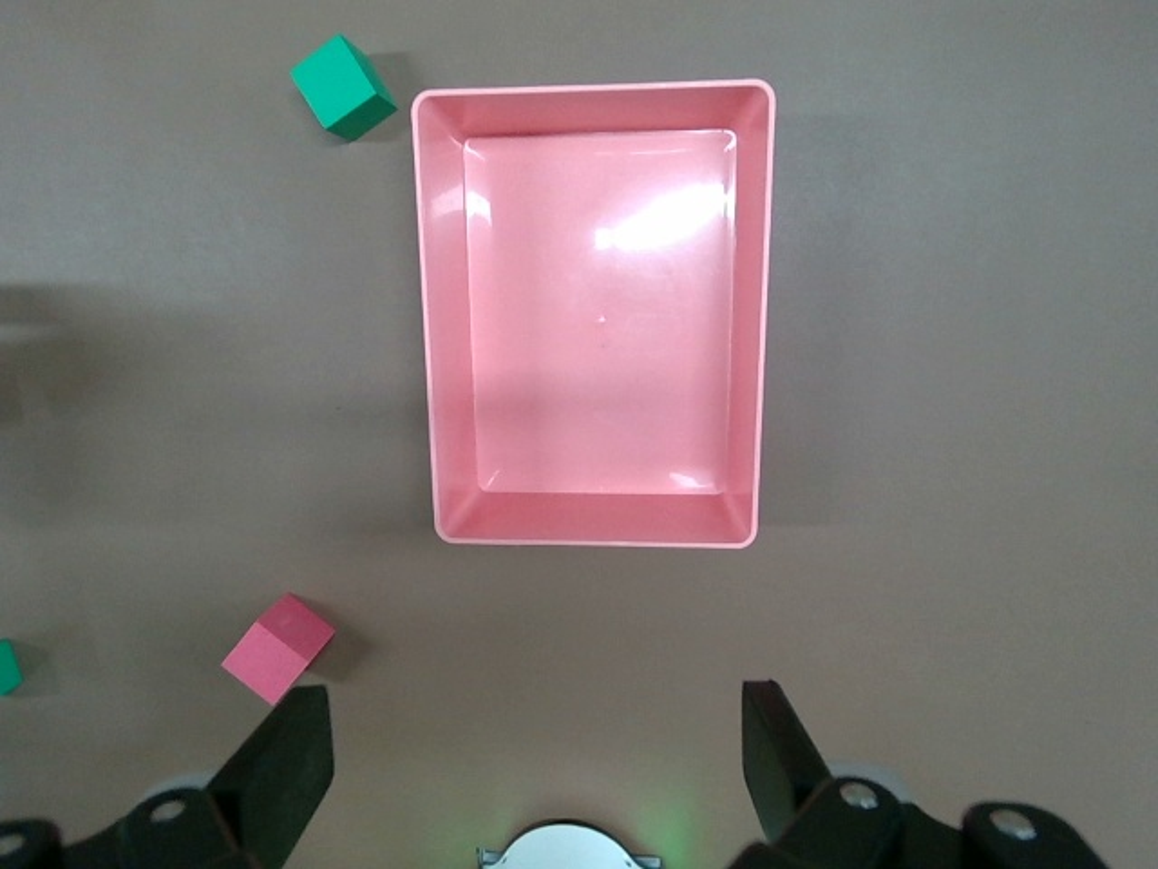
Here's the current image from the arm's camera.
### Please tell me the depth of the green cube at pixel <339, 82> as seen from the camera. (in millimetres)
I'd estimate 515 mm.

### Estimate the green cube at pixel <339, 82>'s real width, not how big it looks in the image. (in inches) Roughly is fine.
About 2 in.

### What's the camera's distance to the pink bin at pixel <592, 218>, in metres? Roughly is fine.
Close to 0.57 m.

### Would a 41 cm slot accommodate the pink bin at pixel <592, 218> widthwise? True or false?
true

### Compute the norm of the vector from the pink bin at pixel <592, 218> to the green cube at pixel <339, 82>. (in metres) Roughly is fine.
~0.21 m

